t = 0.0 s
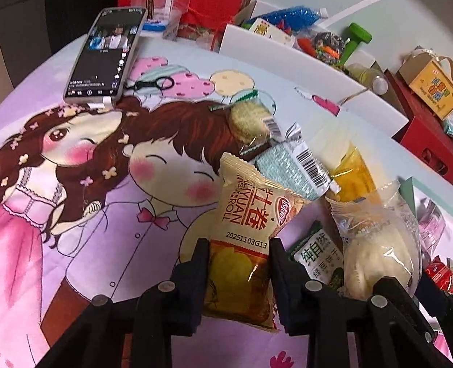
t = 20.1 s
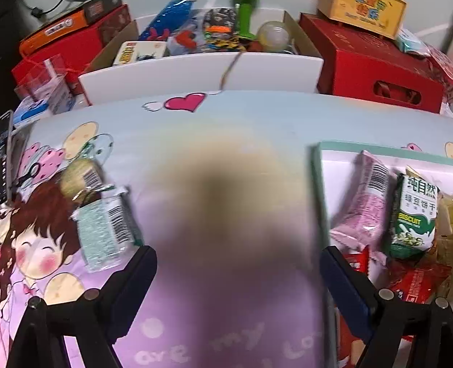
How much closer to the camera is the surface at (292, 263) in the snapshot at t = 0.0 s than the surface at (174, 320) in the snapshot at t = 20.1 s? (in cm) 6.3
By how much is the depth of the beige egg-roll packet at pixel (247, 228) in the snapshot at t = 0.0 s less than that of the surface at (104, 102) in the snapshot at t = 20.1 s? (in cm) 22.9
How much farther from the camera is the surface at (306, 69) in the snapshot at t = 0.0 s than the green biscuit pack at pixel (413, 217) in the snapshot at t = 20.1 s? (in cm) 20.4
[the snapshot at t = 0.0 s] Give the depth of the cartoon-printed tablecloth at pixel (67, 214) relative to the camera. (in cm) 15.3
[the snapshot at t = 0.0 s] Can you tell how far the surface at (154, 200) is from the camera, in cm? 17.5
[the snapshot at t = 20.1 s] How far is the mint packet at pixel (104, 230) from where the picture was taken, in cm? 17.0
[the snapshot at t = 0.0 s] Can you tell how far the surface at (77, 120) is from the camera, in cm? 19.1
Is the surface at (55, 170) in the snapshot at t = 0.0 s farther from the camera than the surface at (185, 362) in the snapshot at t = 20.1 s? yes
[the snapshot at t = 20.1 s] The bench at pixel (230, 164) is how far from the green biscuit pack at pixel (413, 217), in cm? 18.1
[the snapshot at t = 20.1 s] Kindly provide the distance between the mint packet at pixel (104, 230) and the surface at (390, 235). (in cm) 23.9
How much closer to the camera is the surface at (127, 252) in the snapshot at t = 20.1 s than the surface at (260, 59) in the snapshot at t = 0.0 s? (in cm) 17.5
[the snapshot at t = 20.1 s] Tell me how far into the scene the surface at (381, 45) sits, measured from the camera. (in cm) 34.8
